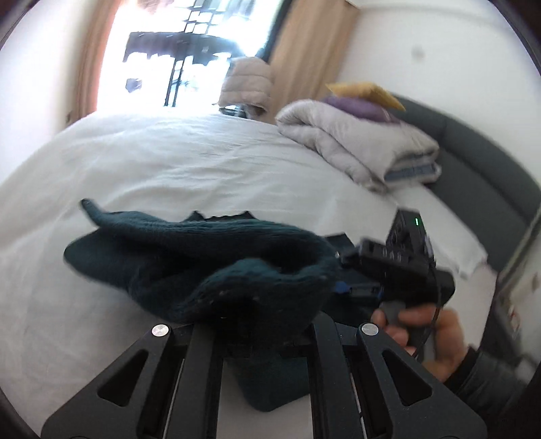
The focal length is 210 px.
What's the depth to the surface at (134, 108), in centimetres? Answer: 87.2cm
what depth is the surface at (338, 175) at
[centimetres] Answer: 87.1cm
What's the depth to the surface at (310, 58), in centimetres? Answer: 176.1cm
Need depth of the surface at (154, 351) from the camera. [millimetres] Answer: 55mm
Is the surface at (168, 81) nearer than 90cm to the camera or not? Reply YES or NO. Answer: NO
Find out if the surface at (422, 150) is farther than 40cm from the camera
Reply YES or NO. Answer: YES
